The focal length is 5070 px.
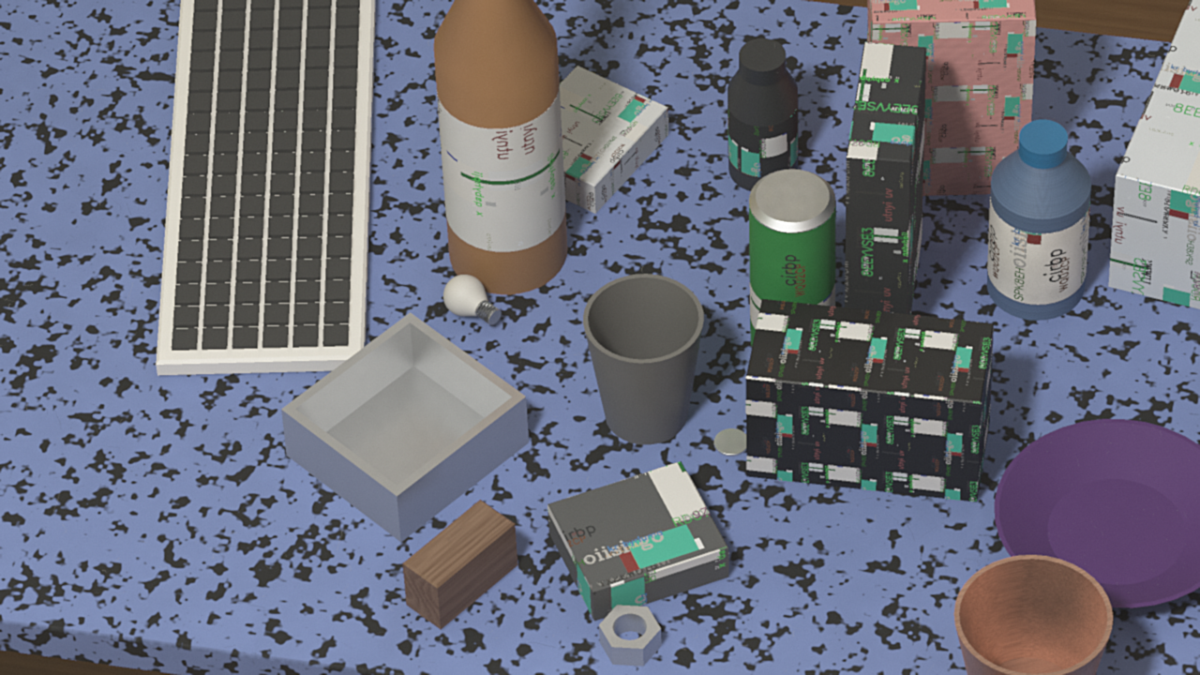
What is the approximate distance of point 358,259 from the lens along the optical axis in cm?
322.6

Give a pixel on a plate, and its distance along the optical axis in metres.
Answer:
(1109,507), 3.083 metres

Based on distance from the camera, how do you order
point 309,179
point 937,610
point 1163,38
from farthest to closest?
1. point 1163,38
2. point 309,179
3. point 937,610

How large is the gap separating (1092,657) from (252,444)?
22.13 inches

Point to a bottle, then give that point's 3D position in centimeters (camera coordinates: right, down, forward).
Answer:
(1039,226), at (27.1, -6.9, 312.9)

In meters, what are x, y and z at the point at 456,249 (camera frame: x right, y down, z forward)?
(-0.091, -0.056, 3.215)

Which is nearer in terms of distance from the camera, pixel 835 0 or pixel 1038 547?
pixel 1038 547

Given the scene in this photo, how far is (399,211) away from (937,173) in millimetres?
347

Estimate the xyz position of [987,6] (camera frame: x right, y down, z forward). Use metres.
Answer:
(0.242, -0.207, 3.158)

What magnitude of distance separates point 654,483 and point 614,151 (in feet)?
0.934

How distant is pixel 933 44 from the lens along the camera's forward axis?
10.388 ft

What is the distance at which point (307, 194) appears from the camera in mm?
3262

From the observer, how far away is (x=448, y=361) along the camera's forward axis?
3.140m

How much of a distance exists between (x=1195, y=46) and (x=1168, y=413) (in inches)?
9.58

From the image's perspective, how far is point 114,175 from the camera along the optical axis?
130.01 inches

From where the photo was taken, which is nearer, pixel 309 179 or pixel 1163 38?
pixel 309 179

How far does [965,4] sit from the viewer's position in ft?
10.368

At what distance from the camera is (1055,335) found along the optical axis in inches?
125.36

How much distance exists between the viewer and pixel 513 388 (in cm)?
310.9
